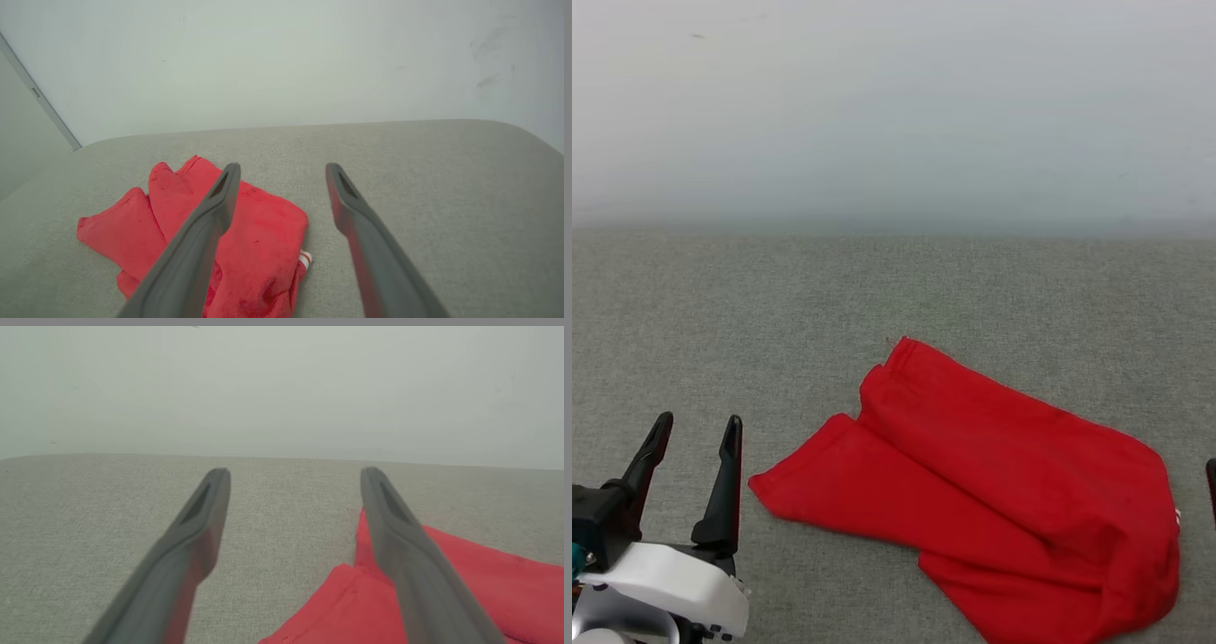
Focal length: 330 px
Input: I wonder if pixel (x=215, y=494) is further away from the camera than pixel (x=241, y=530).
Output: No
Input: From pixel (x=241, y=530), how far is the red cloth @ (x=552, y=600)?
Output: Approx. 276 mm
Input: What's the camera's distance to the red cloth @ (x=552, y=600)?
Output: Approx. 254 mm
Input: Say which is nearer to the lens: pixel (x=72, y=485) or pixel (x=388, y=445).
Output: Pixel (x=72, y=485)
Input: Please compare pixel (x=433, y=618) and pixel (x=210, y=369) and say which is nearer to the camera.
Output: Pixel (x=433, y=618)
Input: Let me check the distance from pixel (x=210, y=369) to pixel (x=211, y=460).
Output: Approx. 195 mm
